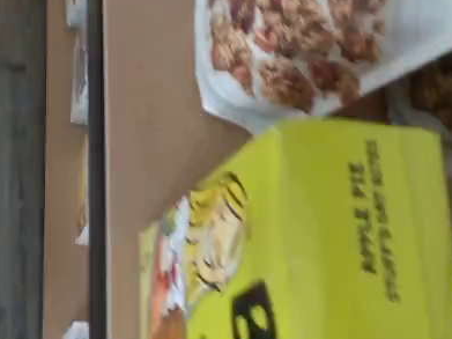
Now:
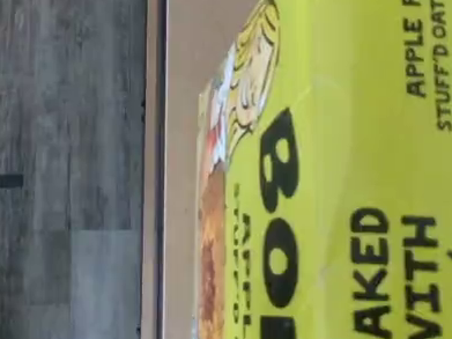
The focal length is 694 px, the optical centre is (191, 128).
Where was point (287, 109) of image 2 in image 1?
[262, 281]
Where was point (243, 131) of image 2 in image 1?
[207, 287]
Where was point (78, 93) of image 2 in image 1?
out of view
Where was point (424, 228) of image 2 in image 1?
out of view
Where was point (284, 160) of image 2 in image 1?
[262, 326]
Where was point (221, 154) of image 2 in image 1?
[178, 301]
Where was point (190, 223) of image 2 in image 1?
out of view
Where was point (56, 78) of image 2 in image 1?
out of view
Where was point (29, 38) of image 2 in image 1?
out of view
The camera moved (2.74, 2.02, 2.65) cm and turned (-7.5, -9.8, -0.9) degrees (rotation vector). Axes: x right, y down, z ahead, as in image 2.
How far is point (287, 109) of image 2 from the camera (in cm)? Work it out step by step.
Same point in image 1: (262, 281)
Lens distortion: small
Without the rotation = (262, 281) rotated by (7.5, 9.8, 0.9) degrees = (381, 193)
Parallax in x = 381 - 287 = 94 px
Pixels from centre = 381 - 191 = 190 px
Depth = (focal length × move right - pixels from centre × move ahead) / parallax = (694 × 2.74 - 190 × 2.65) / 94 = (1901.56 - 503.5) / 94 = 1398.06 / 94 = 14.9 cm
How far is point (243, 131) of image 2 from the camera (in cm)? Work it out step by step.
Same point in image 1: (207, 287)
Lens distortion: small
Without the rotation = (207, 287) rotated by (7.5, 9.8, 0.9) degrees = (324, 197)
Parallax in x = 324 - 243 = 81 px
Pixels from centre = 324 - 191 = 133 px
Depth = (focal length × move right - pixels from centre × move ahead) / parallax = (694 × 2.74 - 133 × 2.65) / 81 = (1901.56 - 352.45) / 81 = 1549.11 / 81 = 19.1 cm
